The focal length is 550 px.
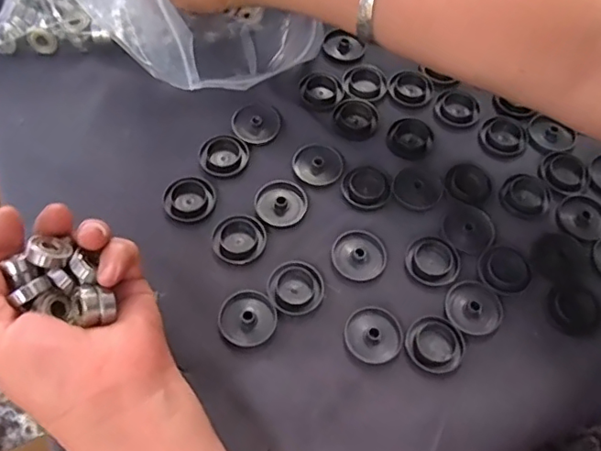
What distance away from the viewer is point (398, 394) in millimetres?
305

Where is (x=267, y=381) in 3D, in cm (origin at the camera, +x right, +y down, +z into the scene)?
(-1.8, 8.6, 30.6)

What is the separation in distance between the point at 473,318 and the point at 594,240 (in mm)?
103

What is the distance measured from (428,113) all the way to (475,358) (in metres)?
0.181

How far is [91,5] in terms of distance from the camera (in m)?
0.401

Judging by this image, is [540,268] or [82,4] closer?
[540,268]

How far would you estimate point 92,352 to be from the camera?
25.3cm

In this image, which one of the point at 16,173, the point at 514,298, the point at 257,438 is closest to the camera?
the point at 257,438

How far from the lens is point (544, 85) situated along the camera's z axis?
0.920 feet

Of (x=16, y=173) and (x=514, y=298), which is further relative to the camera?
(x=16, y=173)

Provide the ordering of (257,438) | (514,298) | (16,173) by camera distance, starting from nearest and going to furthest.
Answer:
(257,438) → (514,298) → (16,173)

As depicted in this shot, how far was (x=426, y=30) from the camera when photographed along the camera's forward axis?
30.3 centimetres

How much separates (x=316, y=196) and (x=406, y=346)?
11.2 cm

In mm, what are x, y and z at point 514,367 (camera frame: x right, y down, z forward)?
(122, 81, 317)

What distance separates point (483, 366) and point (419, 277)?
2.46 inches

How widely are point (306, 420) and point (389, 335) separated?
0.068 m

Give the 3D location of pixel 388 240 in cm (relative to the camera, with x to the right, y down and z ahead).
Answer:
(5.6, 1.0, 35.2)

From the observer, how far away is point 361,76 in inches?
16.39

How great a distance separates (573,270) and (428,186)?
10.4 centimetres

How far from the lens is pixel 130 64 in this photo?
39.8 cm

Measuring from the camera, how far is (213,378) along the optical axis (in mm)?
304

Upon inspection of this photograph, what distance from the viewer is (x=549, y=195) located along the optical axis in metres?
0.375

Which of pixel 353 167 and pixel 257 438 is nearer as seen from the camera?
pixel 257 438
